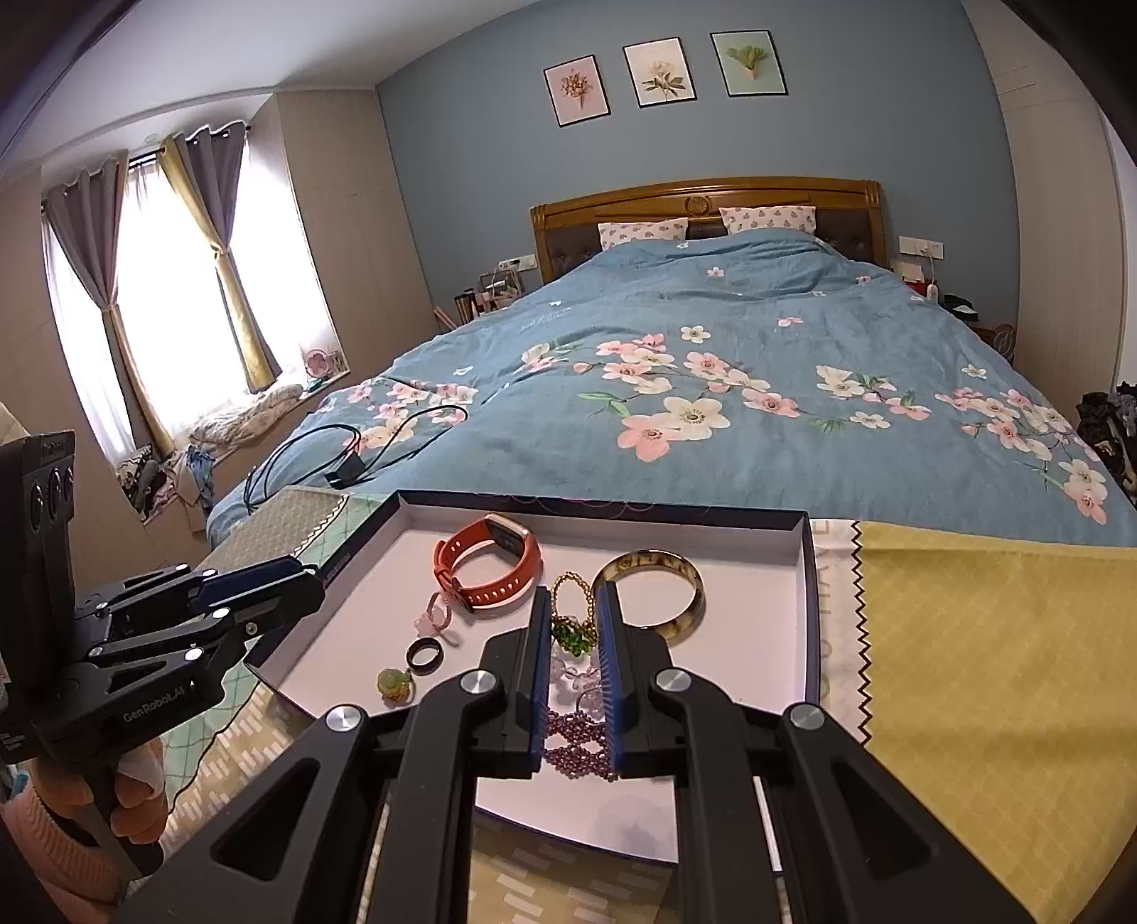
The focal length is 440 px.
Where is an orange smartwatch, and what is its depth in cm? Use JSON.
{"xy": [495, 527], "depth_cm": 28.1}
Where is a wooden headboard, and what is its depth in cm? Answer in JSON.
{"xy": [566, 235], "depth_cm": 201.2}
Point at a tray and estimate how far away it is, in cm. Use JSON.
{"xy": [755, 643], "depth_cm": 19.4}
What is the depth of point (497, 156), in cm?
193.0
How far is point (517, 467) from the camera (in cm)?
51.6
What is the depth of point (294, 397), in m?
1.96
